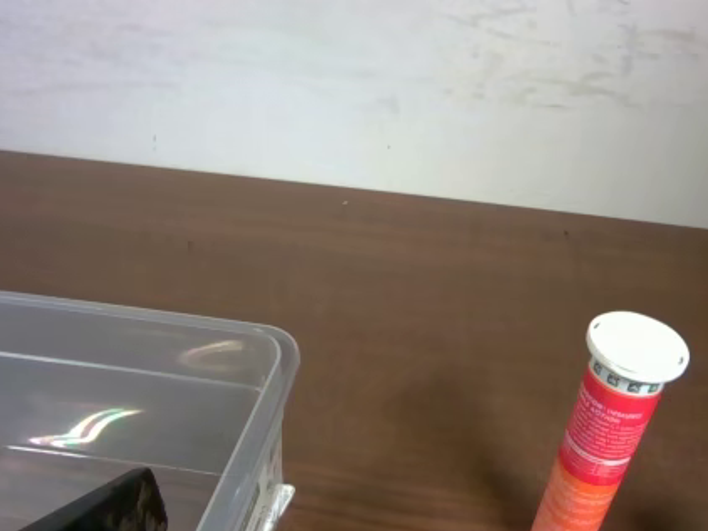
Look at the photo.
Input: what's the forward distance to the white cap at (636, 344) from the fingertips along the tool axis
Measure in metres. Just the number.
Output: 0.091
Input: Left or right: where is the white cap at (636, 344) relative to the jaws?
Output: right
